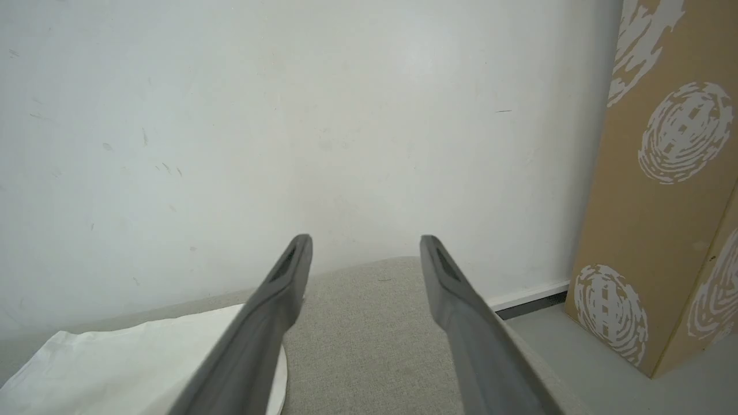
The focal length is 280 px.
The range offset of the point at (660, 93) beyond the point at (107, 385) is 19 centimetres.
The distance from the point at (97, 50) to the point at (307, 138) is 34 centimetres.
The Euclidean distance from the point at (575, 176) to the point at (107, 385) measures 94 centimetres.
